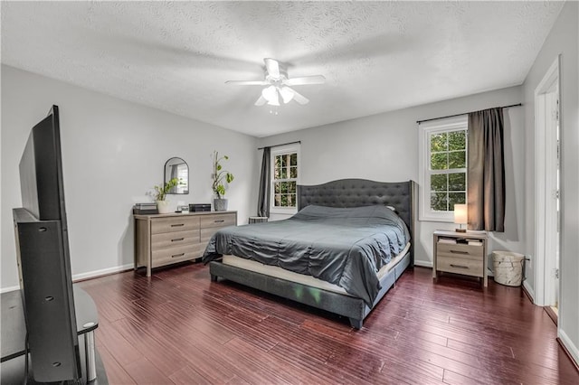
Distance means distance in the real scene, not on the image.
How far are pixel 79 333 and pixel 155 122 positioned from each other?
3861 millimetres

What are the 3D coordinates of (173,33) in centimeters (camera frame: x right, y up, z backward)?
(-102, 140, -224)

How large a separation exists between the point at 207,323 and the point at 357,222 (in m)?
2.34

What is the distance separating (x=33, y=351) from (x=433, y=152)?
4.55 m

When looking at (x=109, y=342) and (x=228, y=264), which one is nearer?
(x=109, y=342)

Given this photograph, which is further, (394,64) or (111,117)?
(111,117)

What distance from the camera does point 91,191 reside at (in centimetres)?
346

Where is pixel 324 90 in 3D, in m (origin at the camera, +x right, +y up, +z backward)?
(0.47, 1.38, -3.45)

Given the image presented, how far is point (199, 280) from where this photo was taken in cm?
334

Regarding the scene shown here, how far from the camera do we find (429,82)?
127 inches

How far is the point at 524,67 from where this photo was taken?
282 centimetres

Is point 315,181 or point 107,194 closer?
point 107,194

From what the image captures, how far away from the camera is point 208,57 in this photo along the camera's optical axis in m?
2.60

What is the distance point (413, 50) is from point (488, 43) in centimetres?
66

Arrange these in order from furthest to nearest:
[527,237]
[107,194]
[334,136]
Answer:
[334,136] > [107,194] > [527,237]

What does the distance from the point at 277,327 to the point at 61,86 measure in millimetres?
3870

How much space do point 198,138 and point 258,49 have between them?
277cm

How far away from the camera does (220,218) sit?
4.53m

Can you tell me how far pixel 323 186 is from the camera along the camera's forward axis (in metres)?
4.96

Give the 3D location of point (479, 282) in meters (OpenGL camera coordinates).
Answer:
(2.42, -1.14, -3.22)

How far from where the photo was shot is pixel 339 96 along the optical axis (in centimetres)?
363

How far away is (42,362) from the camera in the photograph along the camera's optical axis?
0.69 m

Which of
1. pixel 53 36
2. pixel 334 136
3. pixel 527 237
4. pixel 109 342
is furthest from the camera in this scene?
pixel 334 136
